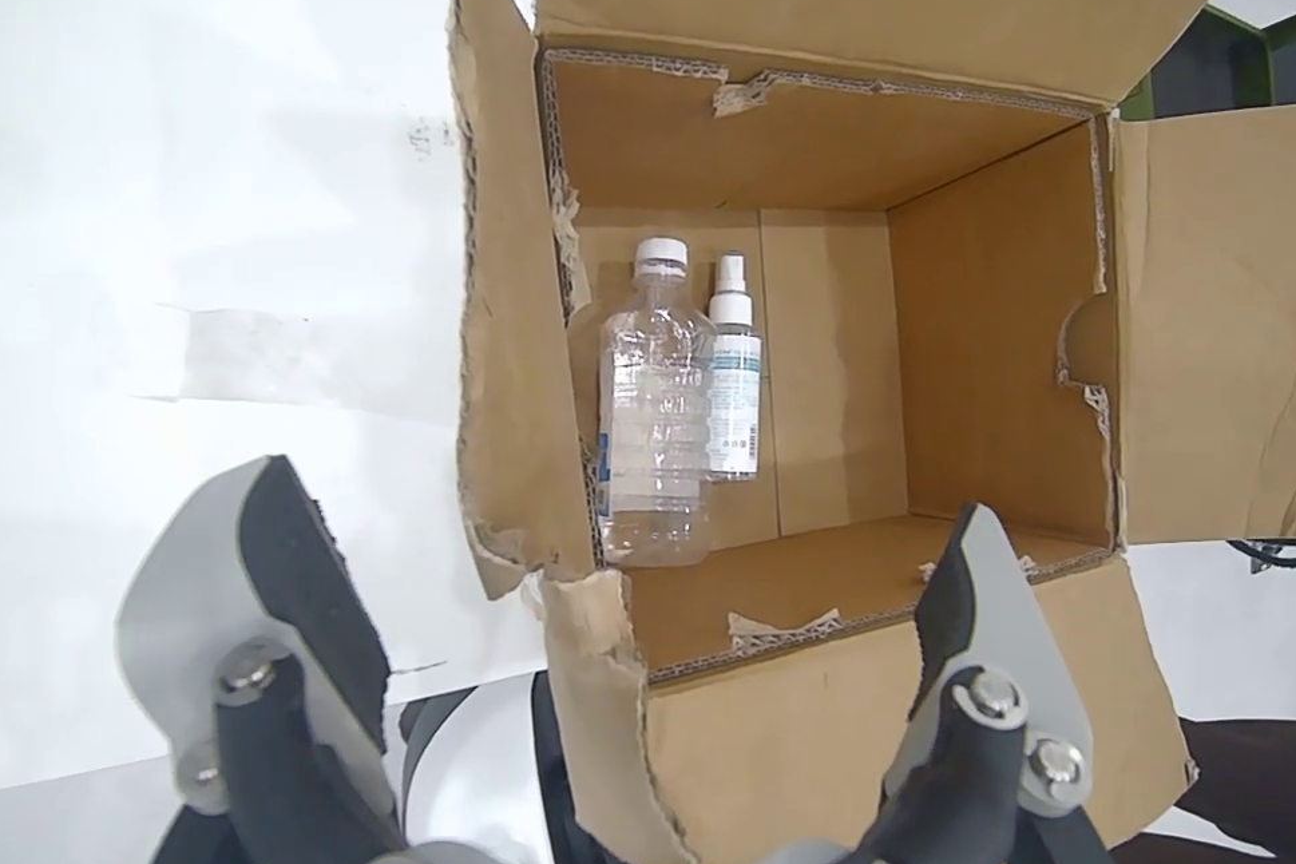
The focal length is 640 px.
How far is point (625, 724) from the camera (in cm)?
13.1
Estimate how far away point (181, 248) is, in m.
0.31
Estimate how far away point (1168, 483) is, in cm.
33.8
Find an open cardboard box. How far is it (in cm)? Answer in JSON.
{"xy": [994, 341], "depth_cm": 39.4}
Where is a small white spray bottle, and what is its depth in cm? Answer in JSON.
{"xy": [732, 376], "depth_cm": 37.4}
